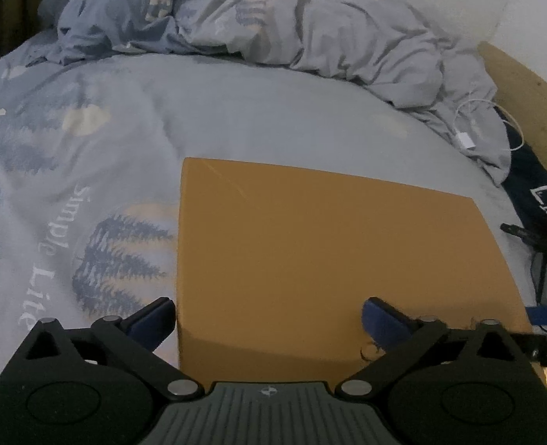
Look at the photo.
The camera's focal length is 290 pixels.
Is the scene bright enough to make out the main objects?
Yes, the light is good enough to see the main objects clearly.
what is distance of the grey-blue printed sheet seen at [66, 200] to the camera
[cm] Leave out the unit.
25.6
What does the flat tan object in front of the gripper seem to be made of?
It seems to be made of cardboard.
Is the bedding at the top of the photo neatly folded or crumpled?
crumpled
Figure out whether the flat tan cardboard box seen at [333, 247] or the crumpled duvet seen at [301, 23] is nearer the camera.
flat tan cardboard box
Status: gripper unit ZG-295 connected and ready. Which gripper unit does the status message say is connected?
ZG-295
